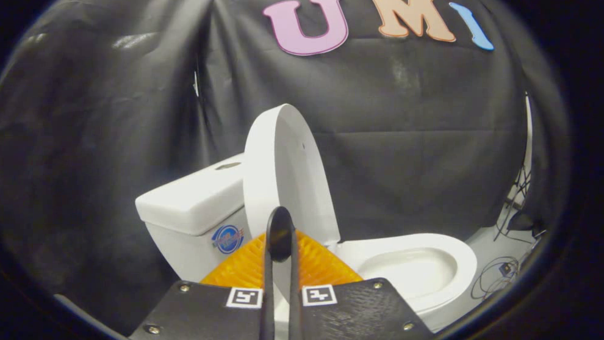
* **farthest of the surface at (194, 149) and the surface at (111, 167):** The surface at (194, 149).
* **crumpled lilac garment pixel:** No crumpled lilac garment visible.
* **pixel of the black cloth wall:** (423, 132)
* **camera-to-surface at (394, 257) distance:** 17.6 inches.
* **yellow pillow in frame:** 0.
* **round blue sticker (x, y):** (227, 238)
